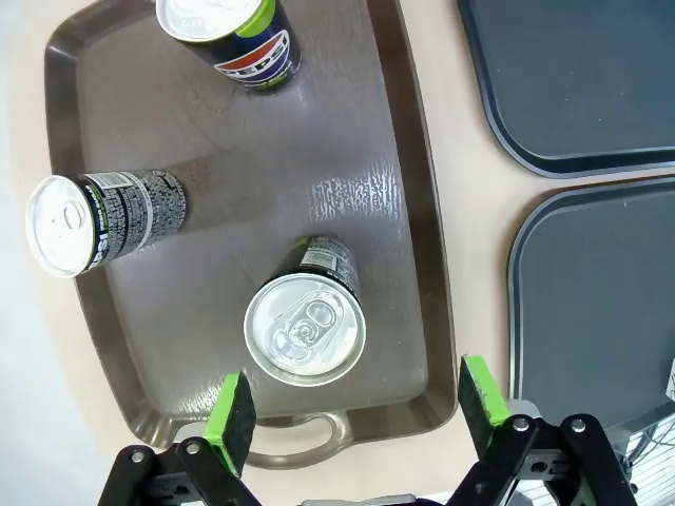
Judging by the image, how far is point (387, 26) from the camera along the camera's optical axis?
0.739 ft

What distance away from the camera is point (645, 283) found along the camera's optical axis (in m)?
0.272

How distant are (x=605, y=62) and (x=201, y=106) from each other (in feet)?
1.053

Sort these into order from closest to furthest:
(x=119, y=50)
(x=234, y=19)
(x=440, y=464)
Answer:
(x=234, y=19) < (x=119, y=50) < (x=440, y=464)

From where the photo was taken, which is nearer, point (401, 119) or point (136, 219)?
point (136, 219)

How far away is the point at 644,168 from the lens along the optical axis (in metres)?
0.246

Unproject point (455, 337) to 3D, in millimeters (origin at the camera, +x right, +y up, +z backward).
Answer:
(79, -47, -261)

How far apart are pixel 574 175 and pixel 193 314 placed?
0.315 m

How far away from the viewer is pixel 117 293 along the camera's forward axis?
0.283 m

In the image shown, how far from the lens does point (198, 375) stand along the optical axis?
0.299 metres

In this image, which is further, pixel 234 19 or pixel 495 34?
pixel 495 34

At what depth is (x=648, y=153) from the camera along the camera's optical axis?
0.242 meters

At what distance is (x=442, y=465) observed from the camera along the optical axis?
12.72 inches

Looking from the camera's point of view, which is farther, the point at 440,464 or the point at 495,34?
the point at 440,464

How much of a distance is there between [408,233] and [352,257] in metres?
0.043

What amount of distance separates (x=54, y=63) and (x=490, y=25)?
1.148 ft

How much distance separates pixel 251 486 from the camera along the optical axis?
1.102 ft

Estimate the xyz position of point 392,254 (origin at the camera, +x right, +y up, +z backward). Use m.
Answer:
(0.034, 0.013, -0.269)

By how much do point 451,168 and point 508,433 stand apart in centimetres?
20.8

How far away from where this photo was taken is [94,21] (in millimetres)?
213

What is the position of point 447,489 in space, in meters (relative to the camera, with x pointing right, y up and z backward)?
(0.104, -0.220, -0.333)

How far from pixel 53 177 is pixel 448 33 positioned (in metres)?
0.265

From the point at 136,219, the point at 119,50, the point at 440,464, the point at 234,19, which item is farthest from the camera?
the point at 440,464
